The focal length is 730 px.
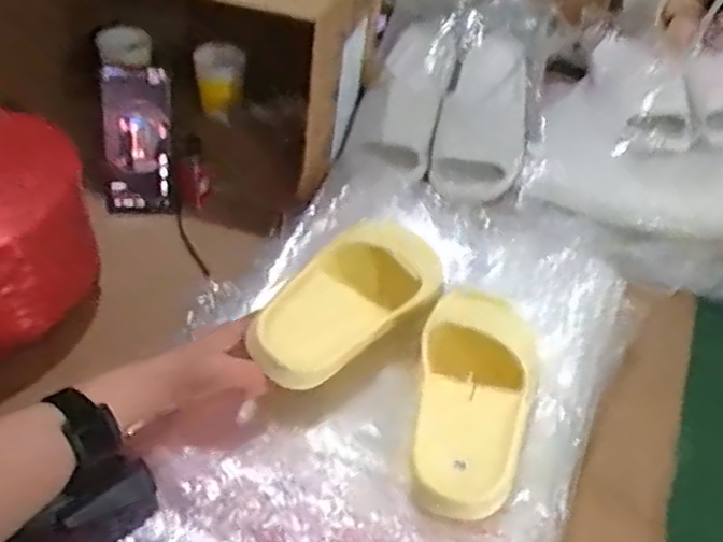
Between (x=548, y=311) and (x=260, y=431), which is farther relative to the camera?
(x=548, y=311)

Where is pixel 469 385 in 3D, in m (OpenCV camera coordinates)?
(0.091, 0.096, 0.617)

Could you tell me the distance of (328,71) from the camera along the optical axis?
0.734 metres

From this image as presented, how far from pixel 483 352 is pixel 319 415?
150 millimetres

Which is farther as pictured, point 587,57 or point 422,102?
point 587,57

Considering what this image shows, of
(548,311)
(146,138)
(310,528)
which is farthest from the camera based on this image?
(146,138)

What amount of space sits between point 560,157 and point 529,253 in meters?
0.224

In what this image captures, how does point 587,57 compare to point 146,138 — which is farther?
point 587,57

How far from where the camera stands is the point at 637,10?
2.359 metres

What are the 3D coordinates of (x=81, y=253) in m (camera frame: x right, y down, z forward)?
(-0.244, -0.015, 0.638)

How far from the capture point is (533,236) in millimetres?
775

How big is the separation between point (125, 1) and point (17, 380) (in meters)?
0.433

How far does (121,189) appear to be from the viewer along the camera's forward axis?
0.817m

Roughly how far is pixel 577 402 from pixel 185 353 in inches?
13.24

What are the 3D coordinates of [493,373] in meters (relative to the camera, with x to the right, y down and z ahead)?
(0.112, 0.087, 0.621)

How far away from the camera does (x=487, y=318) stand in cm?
68.3

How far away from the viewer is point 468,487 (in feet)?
1.778

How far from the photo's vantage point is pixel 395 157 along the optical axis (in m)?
0.870

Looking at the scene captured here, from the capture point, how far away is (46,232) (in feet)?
2.013

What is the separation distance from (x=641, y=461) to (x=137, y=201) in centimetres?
58.2

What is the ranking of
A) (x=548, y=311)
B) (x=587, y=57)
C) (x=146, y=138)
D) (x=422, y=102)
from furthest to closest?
1. (x=587, y=57)
2. (x=422, y=102)
3. (x=146, y=138)
4. (x=548, y=311)

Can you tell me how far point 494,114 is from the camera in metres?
0.964

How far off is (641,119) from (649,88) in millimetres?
46
